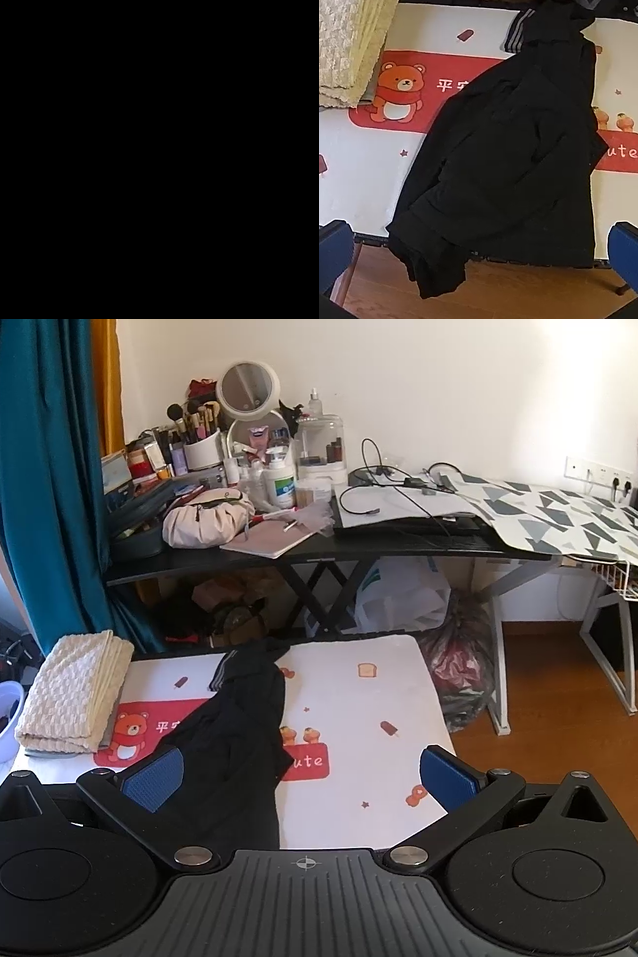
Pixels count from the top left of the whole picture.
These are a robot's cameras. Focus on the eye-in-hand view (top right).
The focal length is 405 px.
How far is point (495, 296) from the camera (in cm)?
93.2
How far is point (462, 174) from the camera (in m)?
0.55
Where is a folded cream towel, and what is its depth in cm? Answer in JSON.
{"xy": [324, 32], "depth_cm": 65.2}
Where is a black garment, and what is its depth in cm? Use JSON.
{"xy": [516, 146], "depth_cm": 58.1}
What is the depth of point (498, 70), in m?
0.68
